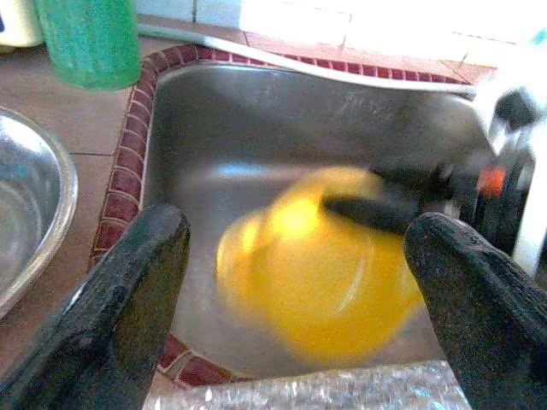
* **the spot at pixel [191, 298] vs the spot at pixel [196, 155] farther:** The spot at pixel [196, 155].
* **range the spot at pixel [91, 232] to the spot at pixel [44, 305]:** 40 mm.
* **the spot at pixel [267, 60] observed depth:** 363 mm.
* **viewer distance to the spot at pixel [91, 232]:** 159 mm.
* **camera range to the spot at pixel [55, 162]:** 151 mm.
* **deeper object, the spot at pixel [44, 305] vs the spot at pixel [84, 301]:** The spot at pixel [44, 305].
